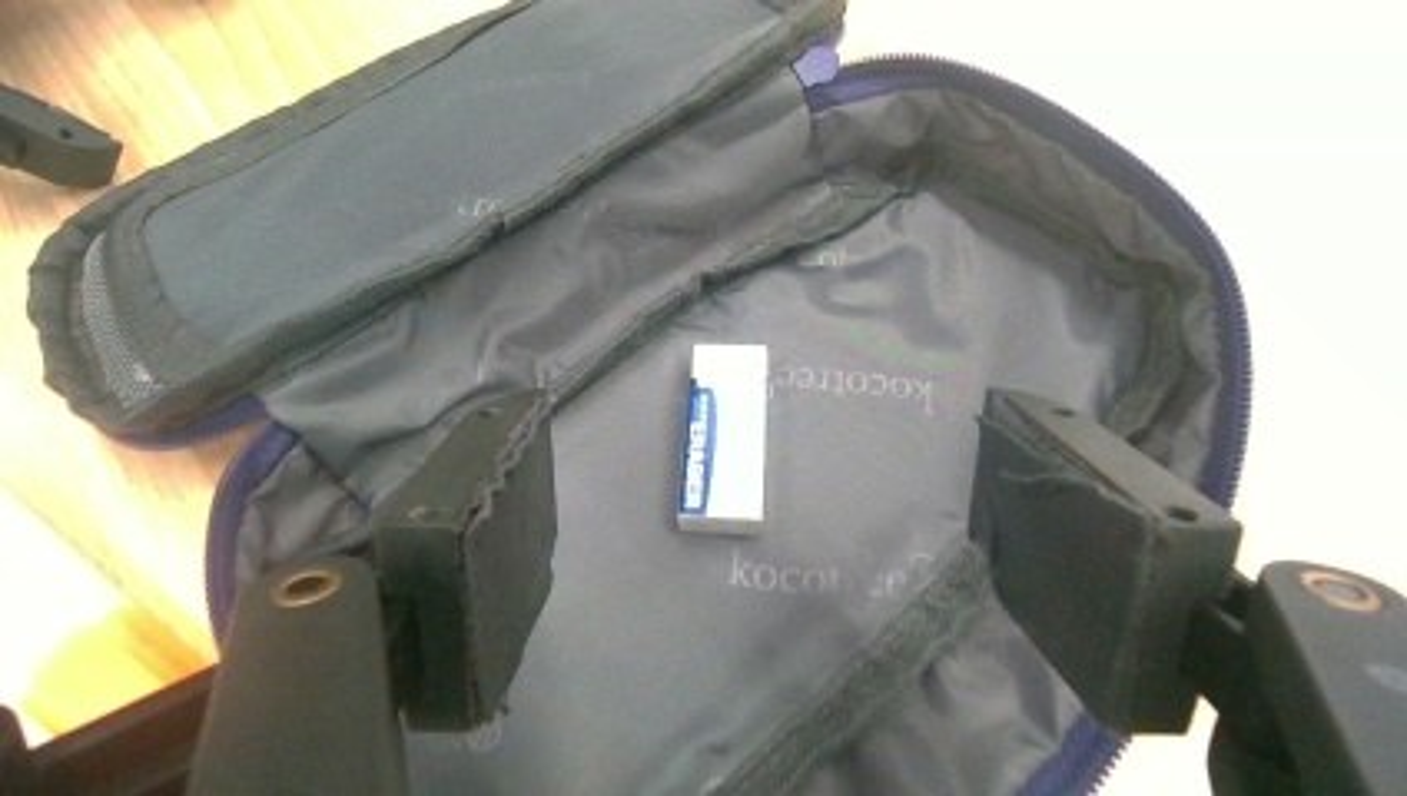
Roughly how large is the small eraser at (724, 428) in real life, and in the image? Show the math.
Physical size ≈ 4.3 cm
Edges: (718, 532), (729, 347)
Size in pixels = √((729 − 718)² + (532 − 347)²) = 185 px
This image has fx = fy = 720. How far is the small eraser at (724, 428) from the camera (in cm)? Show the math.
Distance = focal length × physical size ÷ size in pixels = 720 × 4.3 ÷ 185 = 16.7 cm
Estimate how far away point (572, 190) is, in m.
0.173
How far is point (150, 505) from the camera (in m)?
0.169
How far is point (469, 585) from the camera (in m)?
0.070
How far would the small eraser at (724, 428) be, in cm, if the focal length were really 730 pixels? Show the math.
Distance = focal length × physical size ÷ size in pixels = 730 × 4.3 ÷ 185 = 17.0 cm
